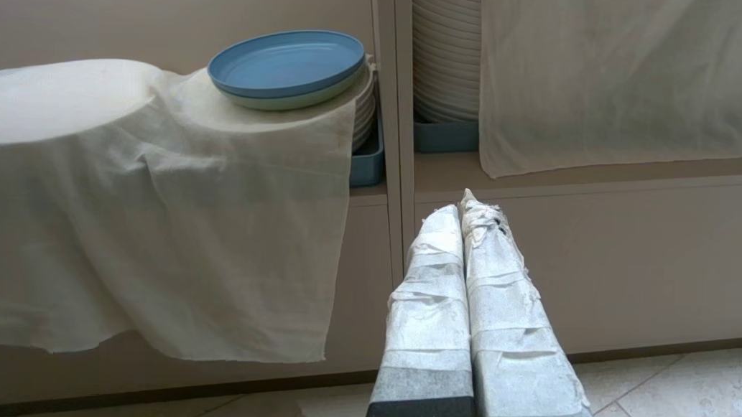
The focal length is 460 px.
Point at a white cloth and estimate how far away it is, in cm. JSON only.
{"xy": [154, 195], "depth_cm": 50.9}
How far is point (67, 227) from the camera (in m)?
0.504
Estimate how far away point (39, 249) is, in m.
0.501
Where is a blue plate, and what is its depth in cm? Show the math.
Position in the image: (281, 64)
Edges: (209, 75), (363, 53)
Size in the image = sqrt((363 - 209)^2 + (75 - 53)^2) = 156 px
Real size ≈ 18.7 cm
Distance from the camera = focal length * real size / size in the image = 460 * 18.7 / 156 = 55.1 cm
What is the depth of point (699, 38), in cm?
53.1
